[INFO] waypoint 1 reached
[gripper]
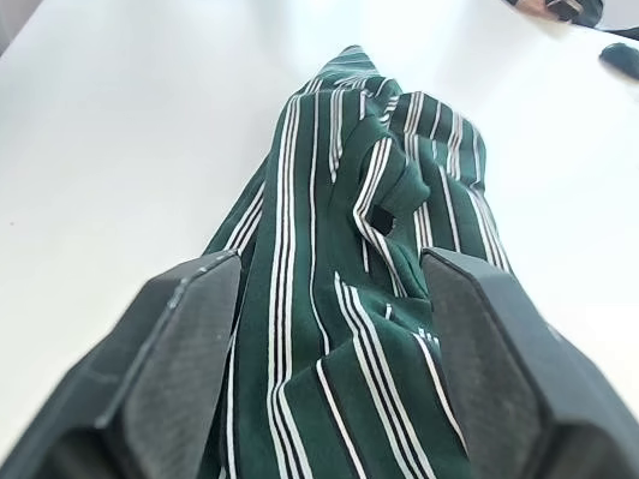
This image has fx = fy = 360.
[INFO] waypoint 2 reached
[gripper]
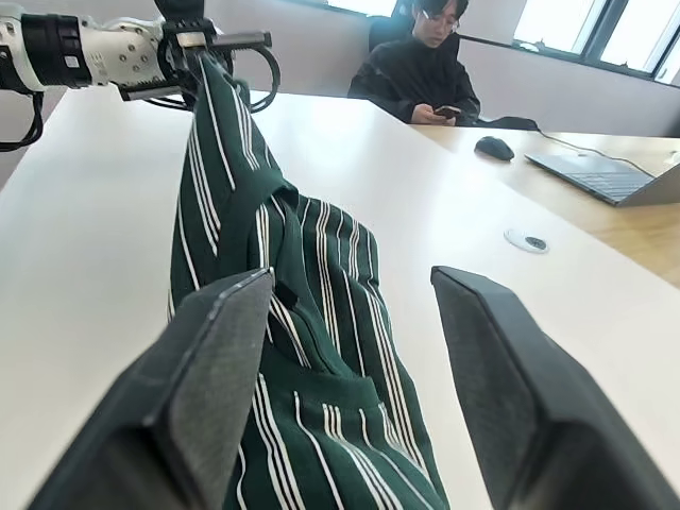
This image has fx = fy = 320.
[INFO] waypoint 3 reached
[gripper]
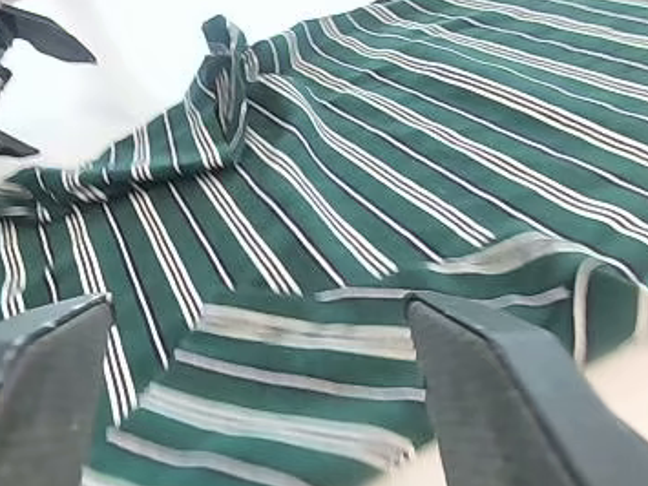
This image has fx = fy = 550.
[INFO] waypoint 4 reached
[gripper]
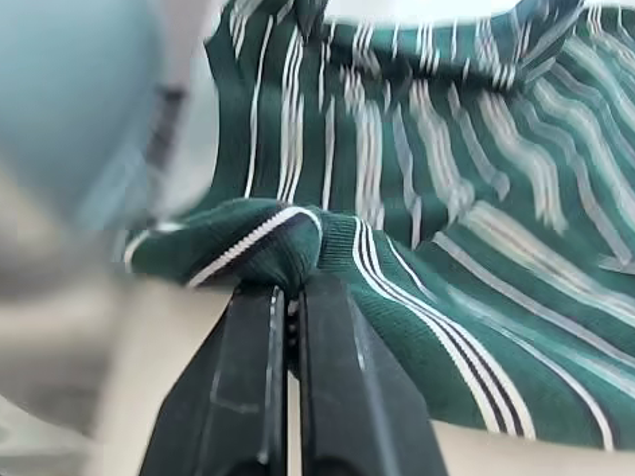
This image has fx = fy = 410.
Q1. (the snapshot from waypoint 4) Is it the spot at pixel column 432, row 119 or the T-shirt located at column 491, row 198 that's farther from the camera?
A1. The spot at pixel column 432, row 119, it's more distant.

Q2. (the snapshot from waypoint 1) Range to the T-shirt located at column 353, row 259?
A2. Approximately 0.195 m.

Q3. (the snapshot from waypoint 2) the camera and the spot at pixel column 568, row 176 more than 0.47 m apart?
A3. Yes.

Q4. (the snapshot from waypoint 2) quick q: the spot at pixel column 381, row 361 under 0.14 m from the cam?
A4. No.

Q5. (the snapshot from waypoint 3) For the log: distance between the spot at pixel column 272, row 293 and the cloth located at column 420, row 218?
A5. They're about 0.072 m apart.

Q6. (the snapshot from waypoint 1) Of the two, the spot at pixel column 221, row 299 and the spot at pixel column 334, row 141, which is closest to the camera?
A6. The spot at pixel column 221, row 299 is the nearer one.

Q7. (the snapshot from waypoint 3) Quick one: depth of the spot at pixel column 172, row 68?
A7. 0.463 m.

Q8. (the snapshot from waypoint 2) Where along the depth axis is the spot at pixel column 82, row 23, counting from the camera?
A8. Approximately 0.306 m.

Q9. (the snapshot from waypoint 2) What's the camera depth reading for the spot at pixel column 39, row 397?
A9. 0.200 m from the camera.

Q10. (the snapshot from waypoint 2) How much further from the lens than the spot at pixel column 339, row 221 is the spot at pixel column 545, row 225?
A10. By about 0.125 m.

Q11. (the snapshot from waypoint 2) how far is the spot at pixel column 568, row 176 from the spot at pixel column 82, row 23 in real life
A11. The distance is about 0.840 m.

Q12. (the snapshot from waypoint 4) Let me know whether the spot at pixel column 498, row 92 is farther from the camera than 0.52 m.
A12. No.

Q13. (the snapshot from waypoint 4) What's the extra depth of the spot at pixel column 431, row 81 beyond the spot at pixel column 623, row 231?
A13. Around 0.079 m deeper.

